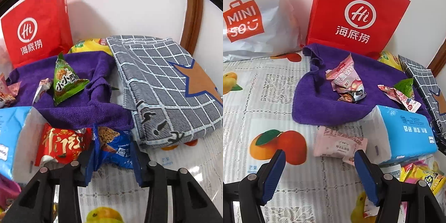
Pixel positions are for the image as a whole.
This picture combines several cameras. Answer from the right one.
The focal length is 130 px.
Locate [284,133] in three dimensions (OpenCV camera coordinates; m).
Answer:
(-0.074, 0.032, 0.175)

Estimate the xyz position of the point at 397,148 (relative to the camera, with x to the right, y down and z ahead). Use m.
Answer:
(0.087, 0.049, 0.155)

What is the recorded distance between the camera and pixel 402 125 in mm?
179

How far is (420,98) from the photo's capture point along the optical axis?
330 millimetres

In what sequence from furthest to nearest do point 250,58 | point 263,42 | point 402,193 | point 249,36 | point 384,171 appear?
point 250,58, point 263,42, point 249,36, point 384,171, point 402,193

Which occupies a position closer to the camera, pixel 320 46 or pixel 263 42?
pixel 263 42

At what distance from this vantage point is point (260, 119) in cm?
17.4

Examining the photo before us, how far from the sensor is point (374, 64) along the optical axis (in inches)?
14.50

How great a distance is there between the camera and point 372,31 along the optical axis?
0.960 ft

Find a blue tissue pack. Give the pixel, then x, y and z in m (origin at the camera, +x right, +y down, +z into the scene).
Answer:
(405, 134), at (0.110, 0.034, 0.172)

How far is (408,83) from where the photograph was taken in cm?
29.7

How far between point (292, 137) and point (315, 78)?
0.109m

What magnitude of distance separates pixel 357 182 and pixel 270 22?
0.335 metres

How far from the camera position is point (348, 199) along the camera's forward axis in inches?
5.74

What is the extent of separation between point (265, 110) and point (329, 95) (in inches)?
4.77

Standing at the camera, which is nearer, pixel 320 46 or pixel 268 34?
pixel 268 34

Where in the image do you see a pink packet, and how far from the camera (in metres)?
(339,147), 0.171 metres

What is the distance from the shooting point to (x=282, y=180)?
135 millimetres

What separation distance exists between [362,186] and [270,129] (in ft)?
0.535

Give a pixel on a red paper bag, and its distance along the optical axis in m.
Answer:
(355, 14), 0.251 m

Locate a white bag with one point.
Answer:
(245, 16)
